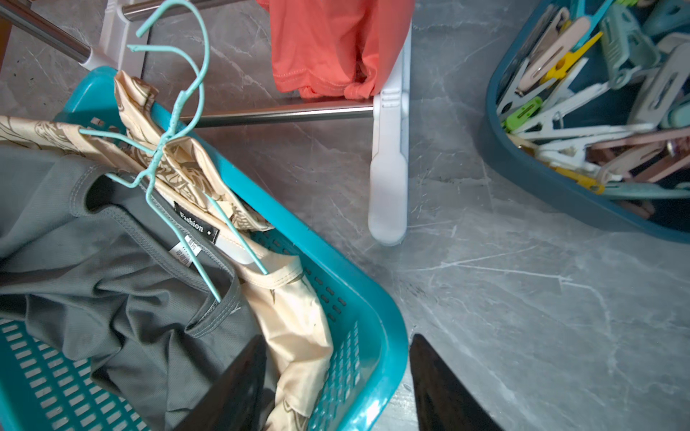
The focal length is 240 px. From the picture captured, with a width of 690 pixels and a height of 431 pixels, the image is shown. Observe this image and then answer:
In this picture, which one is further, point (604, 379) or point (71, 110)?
point (71, 110)

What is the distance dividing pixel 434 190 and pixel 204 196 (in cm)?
20.5

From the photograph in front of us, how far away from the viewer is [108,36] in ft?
1.09

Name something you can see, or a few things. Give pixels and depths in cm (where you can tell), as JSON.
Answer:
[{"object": "teal basket", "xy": [306, 239], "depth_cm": 15.6}, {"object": "dark tray", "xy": [523, 168]}]

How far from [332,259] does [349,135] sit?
0.514ft

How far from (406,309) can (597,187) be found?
16.9 centimetres

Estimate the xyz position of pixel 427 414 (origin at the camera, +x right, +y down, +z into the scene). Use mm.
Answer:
(30, 63, 81)

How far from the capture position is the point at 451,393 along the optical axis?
2.58 inches

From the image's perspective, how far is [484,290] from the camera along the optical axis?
0.21 m

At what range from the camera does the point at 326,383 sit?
0.666 ft

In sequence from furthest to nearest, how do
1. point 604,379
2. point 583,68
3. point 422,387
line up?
point 583,68
point 604,379
point 422,387

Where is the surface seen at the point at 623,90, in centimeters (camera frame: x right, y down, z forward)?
(24.1, -9.4, 20.3)

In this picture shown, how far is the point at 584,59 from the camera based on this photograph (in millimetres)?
206

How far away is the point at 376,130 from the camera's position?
0.22 m

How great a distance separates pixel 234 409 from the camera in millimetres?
70

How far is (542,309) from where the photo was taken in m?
0.20

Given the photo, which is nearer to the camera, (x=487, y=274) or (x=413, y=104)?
(x=487, y=274)

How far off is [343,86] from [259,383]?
230 mm
